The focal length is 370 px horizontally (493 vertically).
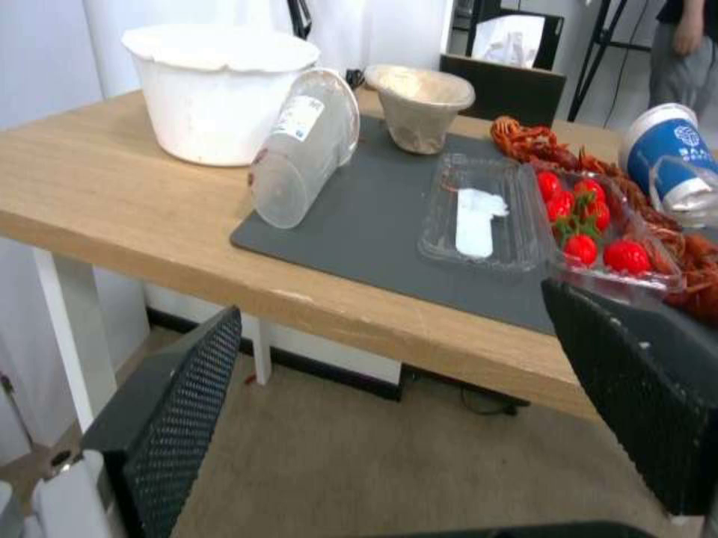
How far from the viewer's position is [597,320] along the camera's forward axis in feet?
0.307

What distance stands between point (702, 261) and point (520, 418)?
987mm

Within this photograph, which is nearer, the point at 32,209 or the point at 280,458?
the point at 32,209

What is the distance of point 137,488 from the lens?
71 millimetres

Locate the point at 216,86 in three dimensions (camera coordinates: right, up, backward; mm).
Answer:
(-146, 144, -378)

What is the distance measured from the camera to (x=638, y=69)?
2497 millimetres

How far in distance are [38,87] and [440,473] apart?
1267 millimetres

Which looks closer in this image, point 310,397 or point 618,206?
point 618,206

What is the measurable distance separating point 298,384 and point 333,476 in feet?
0.915

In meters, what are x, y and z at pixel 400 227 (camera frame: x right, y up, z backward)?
(0.042, 0.033, -0.365)

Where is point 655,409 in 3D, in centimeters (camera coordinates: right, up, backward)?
(6.2, -2.1, -7.6)

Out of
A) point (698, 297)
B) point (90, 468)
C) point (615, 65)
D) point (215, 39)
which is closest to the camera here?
point (90, 468)

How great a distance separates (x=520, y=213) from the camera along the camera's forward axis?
1.223ft

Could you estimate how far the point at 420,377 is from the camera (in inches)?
50.91

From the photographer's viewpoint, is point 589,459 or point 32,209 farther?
point 589,459

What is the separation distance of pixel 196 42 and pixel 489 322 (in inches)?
19.39

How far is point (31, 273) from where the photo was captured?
3.321 feet

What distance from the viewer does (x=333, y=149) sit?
369mm

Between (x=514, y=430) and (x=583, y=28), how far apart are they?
2.145 metres

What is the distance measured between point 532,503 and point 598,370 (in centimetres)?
112.2

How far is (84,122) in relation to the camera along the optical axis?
0.496 meters

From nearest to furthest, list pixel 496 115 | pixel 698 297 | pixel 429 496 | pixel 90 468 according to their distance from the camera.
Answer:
pixel 90 468, pixel 698 297, pixel 496 115, pixel 429 496

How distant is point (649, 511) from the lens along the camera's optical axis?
1.049 meters
